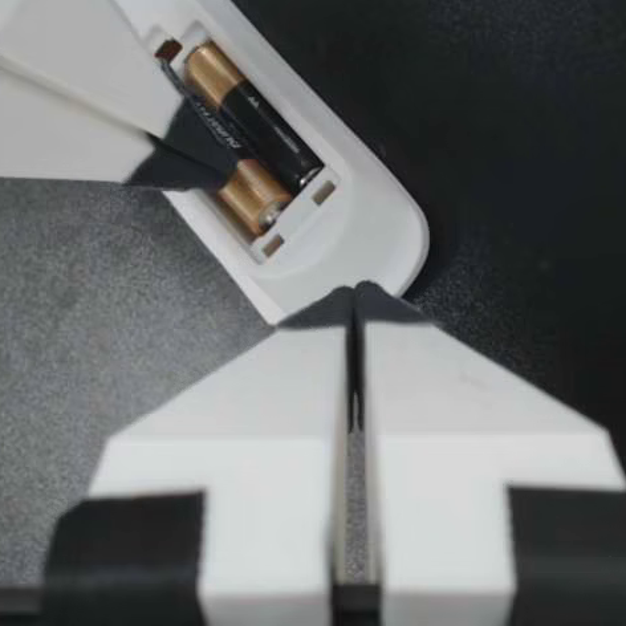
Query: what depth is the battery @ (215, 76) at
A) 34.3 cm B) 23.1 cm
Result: B
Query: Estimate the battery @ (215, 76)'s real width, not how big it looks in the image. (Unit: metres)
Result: 0.011 m
